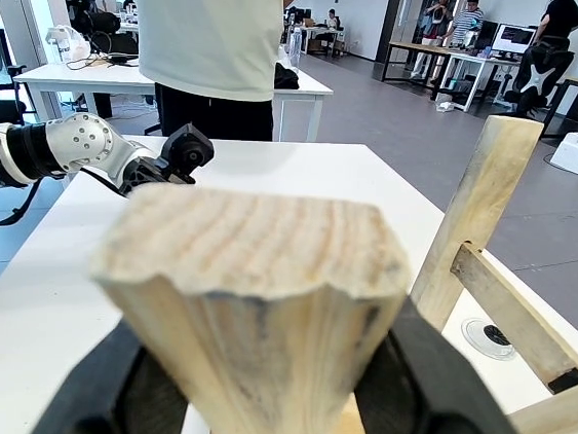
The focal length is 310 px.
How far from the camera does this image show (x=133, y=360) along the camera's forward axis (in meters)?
0.06

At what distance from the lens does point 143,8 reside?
0.80 metres

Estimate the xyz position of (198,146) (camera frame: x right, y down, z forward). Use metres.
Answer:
(-0.111, -0.086, 0.388)

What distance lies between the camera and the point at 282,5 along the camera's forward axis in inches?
33.32

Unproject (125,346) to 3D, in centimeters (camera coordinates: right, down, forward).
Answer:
(-3.3, 2.6, 6.1)

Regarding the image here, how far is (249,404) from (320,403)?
17 millimetres

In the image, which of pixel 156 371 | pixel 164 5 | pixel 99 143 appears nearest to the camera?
pixel 156 371

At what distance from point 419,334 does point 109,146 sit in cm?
40.7

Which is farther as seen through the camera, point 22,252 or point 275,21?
point 275,21

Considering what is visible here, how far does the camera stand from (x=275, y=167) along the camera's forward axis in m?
0.75

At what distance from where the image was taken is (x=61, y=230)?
0.44 m

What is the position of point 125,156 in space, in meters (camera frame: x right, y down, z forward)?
(-0.197, -0.072, 0.377)

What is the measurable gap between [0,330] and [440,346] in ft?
1.33

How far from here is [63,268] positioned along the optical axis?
1.224 ft

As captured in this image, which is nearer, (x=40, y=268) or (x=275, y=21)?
(x=40, y=268)

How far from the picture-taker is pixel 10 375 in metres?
0.26

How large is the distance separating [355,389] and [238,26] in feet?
2.95

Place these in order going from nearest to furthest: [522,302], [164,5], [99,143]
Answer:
[522,302] → [99,143] → [164,5]

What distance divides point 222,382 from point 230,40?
2.925ft

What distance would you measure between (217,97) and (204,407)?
34.44 inches

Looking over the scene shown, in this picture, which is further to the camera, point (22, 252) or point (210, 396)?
point (22, 252)

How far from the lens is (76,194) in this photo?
0.53m

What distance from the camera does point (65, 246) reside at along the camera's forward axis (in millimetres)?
409
